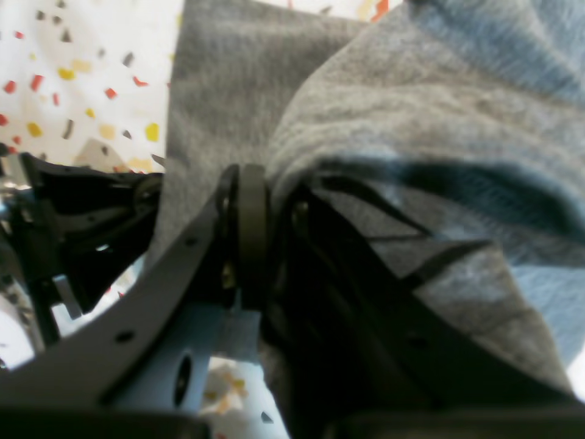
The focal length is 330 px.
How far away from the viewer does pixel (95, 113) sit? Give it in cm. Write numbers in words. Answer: Twenty-one centimetres
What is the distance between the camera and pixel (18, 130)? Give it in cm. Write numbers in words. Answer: Twenty-two centimetres
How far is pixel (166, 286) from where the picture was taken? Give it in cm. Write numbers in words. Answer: Seven centimetres
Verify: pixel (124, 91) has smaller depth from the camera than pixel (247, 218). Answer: Nope
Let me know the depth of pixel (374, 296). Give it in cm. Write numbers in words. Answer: Seven centimetres
